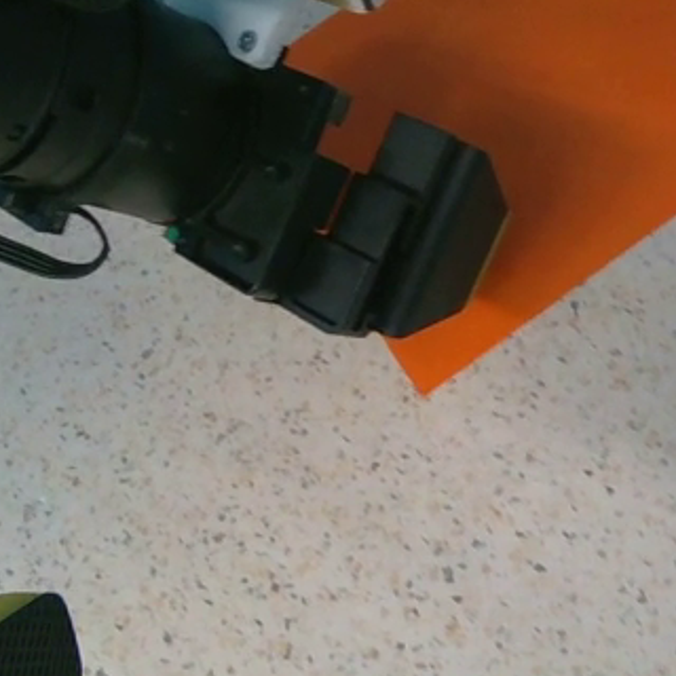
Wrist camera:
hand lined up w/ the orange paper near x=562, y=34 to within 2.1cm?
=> no
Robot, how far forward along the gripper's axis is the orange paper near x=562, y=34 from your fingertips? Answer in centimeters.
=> about 28.3cm
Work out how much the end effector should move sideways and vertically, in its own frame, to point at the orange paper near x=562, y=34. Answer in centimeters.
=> 3.9cm to the right and 3.1cm up
